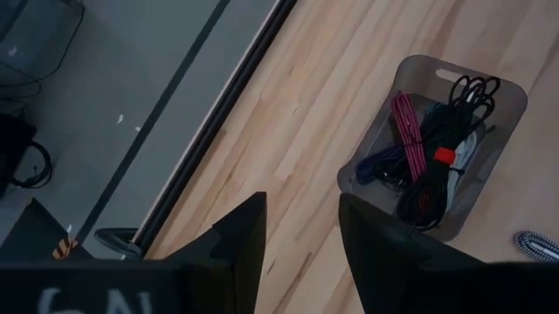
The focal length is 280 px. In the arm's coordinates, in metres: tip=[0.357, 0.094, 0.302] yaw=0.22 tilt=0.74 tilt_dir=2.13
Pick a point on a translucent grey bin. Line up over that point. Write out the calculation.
Translucent grey bin: at (417, 81)
Going straight down, the gripper lands at: (355, 245)
Offset right in the image ≈ 0.103 m
Offset up in the image ≈ 0.203 m
Image right, in the arm's axes = (cos(yaw), sin(yaw)) = (cos(0.22), sin(0.22)) = (0.976, 0.218)
Image up, in the arm's axes = (-sin(yaw), cos(yaw)) = (-0.218, 0.976)
Move = offset right × image right + offset up × image up = 0.103 × (0.976, 0.218) + 0.203 × (-0.218, 0.976) = (0.056, 0.221) m
New position = tip + move = (0.357, 0.094) + (0.056, 0.221) = (0.413, 0.315) m
Length of the move = √(0.056² + 0.221²) = 0.228 m
Already lined up (within 0.02 m)? 0.228 ≥ 0.02, so no
